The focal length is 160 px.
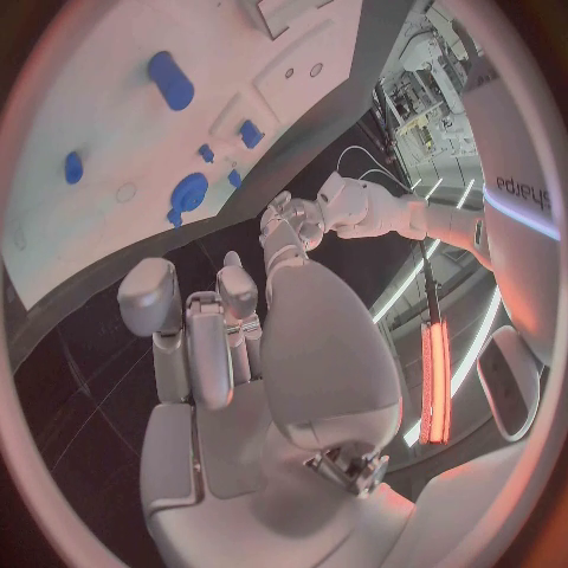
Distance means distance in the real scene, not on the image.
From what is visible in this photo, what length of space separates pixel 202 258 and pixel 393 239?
146.1 centimetres

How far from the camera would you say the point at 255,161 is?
0.293 meters

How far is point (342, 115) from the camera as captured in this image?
13.49 inches

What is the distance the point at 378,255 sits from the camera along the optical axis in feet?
3.791

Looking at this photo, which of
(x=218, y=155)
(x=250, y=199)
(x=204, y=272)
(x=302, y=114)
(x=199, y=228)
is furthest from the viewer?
(x=204, y=272)

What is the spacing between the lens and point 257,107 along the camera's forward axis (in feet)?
0.501

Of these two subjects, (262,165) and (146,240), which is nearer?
(146,240)

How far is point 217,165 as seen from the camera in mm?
210

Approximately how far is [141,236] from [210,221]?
0.220 metres

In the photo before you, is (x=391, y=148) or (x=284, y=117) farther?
(x=391, y=148)

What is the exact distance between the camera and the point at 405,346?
7.049ft

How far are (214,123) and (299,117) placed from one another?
0.192 m

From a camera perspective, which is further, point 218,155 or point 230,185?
point 230,185

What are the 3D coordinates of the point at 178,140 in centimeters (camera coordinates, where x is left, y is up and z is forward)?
(10.3, 11.8, 11.8)

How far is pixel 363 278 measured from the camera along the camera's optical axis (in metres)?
1.177

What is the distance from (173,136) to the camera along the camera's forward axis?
0.360 ft

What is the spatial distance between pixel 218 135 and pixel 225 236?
0.781m

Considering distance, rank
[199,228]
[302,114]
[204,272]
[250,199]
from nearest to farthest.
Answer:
[302,114] → [199,228] → [250,199] → [204,272]

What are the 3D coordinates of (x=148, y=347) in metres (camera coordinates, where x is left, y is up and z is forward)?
(0.580, -0.227, 0.548)

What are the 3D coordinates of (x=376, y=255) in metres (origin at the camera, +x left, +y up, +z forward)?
(-0.803, 0.189, 1.153)

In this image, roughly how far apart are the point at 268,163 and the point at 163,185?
0.880 ft

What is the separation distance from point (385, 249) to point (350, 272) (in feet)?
1.245

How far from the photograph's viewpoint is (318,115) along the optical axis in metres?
0.277
